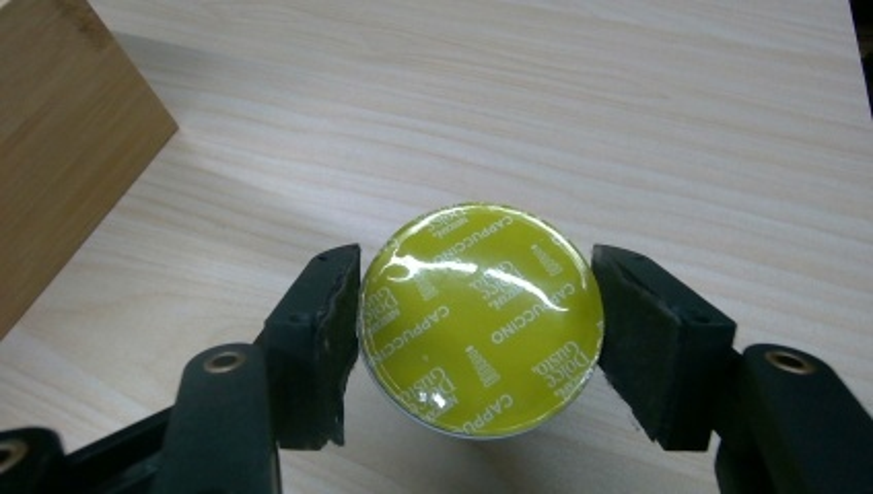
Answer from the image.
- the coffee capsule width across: 46 mm
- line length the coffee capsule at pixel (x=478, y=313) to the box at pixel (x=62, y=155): 172 mm
